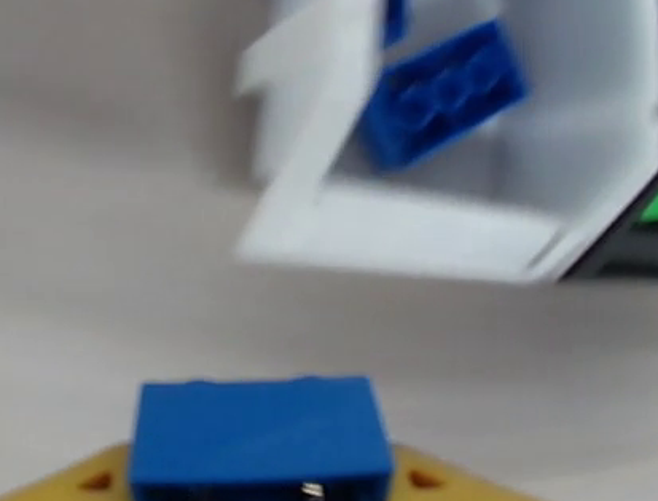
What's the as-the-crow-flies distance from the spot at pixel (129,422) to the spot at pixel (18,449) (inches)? Approx. 1.5 inches
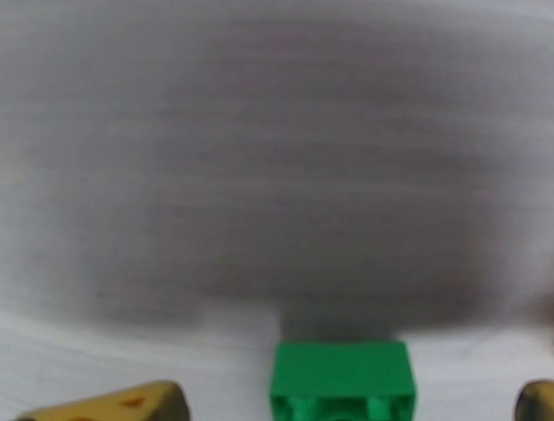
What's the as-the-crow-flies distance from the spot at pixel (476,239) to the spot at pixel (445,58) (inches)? Approx. 1.7 inches
